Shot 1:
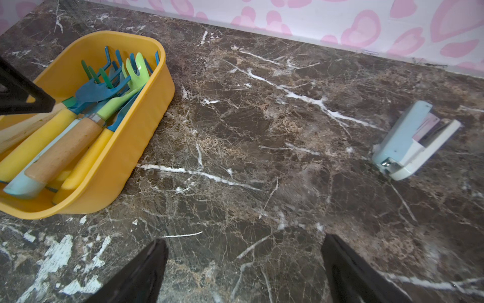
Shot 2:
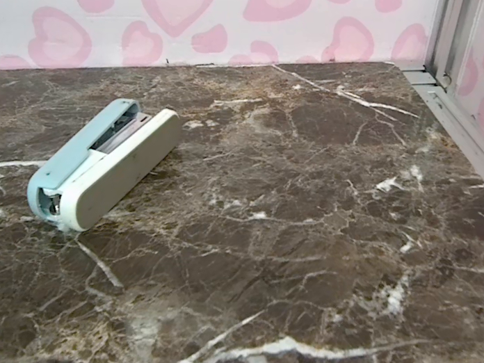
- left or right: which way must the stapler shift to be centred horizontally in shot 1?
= left
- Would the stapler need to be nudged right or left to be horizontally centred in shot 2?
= right
